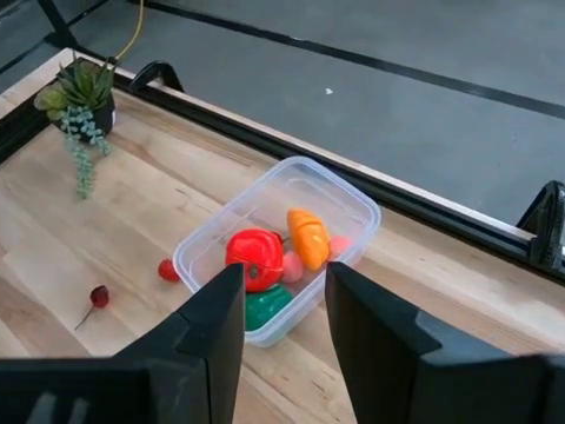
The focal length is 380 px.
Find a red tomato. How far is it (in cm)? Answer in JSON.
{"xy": [254, 245], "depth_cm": 36.1}
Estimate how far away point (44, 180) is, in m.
0.581
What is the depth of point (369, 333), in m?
0.075
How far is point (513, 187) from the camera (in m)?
1.481
